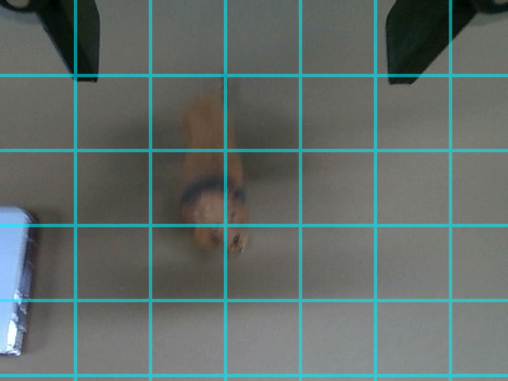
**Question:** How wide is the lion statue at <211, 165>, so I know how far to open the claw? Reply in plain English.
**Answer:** The physical width of the lion statue at <211, 165> comes out to 1.2 inches.

